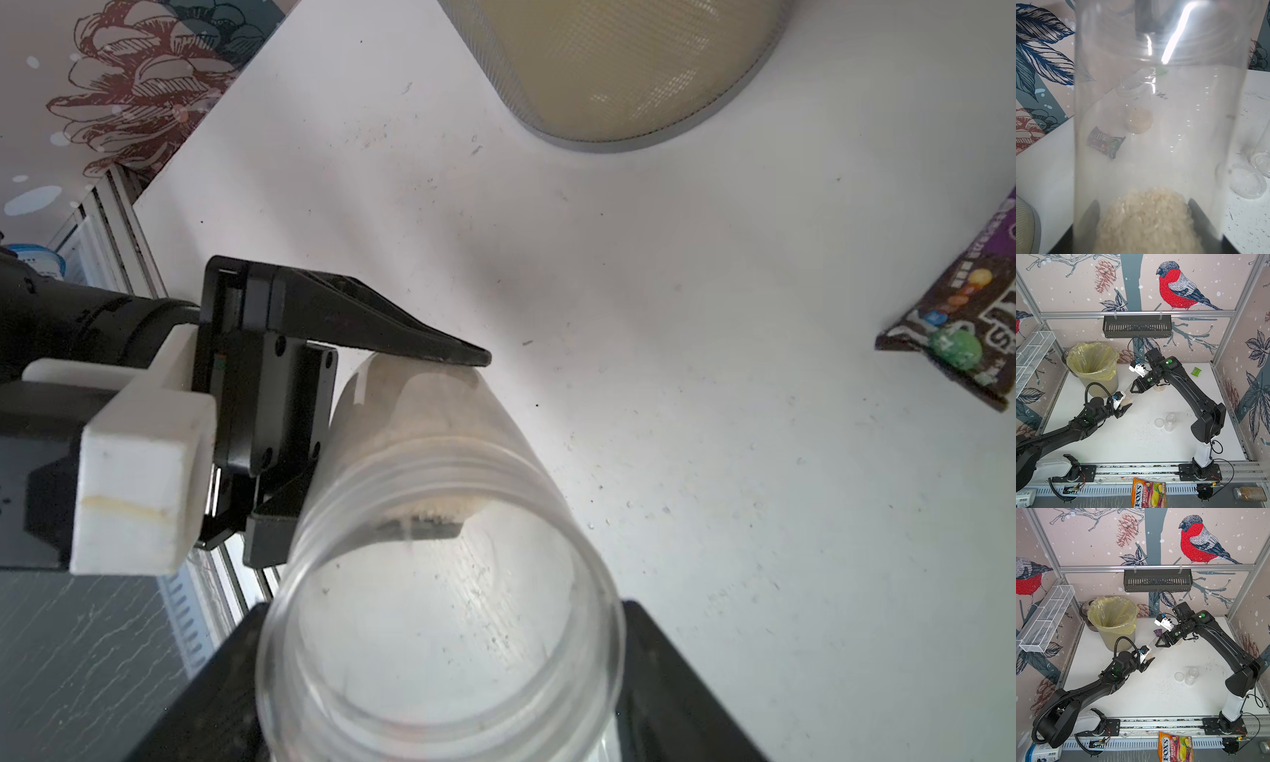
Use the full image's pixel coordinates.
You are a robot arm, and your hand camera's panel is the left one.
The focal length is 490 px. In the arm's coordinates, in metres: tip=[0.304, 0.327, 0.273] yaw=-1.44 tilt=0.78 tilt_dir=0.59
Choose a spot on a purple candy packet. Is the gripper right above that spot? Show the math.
Purple candy packet: at (1000, 279)
Spot straight below the gripper: (606, 512)
Gap right in the picture ≈ 0.202 m
Gap up in the picture ≈ 0.117 m
Picture right, in the arm's axes = (cos(yaw), sin(yaw)) = (cos(-1.44), sin(-1.44)) = (0.130, -0.991)
Picture up, in the arm's axes = (-sin(yaw), cos(yaw)) = (0.991, 0.130)
Move = gap right · picture right + gap up · picture up = 0.202 · (0.130, -0.991) + 0.117 · (0.991, 0.130) = (0.142, -0.185) m
Target = tip + move = (0.304, 0.327) + (0.142, -0.185) = (0.446, 0.142) m
Length of the move = √(0.142² + (-0.185)²) = 0.233 m
Lined up (within 0.02 m)? 0.233 ≥ 0.02, so no
